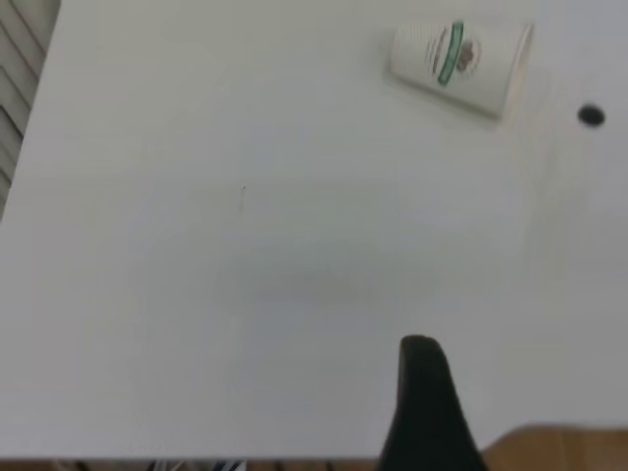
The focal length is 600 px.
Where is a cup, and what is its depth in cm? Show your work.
Location: (472, 63)
Edges: (450, 98), (465, 22)
Size in the image = √((465 − 450)² + (98 − 22)²) = 77 px
Actual size ≈ 6.9 cm
Distance = focal length × actual size / size in the image = 600 × 6.9 / 77 = 53.8 cm
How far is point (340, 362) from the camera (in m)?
0.493
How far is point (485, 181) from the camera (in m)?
0.569
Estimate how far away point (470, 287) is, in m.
0.522
